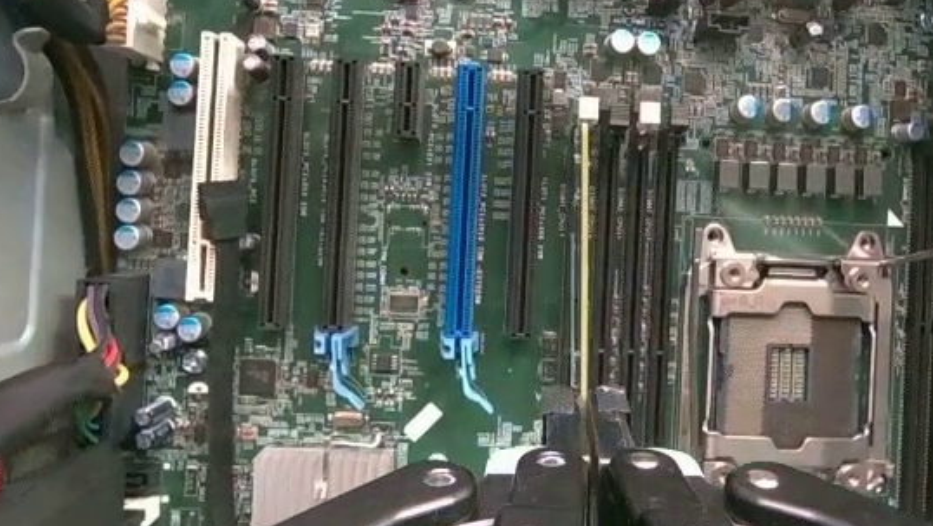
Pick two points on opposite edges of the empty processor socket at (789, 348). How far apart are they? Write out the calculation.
True size ≈ 7.4 cm
Edge pixels: (687, 347), (890, 350)
Apparent size = sqrt((890 - 687)^2 + (350 - 347)^2) = 203 px
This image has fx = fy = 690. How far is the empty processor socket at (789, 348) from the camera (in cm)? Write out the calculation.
Depth = focal length * true size / apparent size = 690 * 7.4 / 203 = 25.2 cm
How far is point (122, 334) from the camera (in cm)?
20.9
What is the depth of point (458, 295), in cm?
22.7
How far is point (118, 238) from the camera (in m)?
0.219
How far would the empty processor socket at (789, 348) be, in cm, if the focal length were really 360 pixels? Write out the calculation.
Depth = focal length * true size / apparent size = 360 * 7.4 / 203 = 13.1 cm
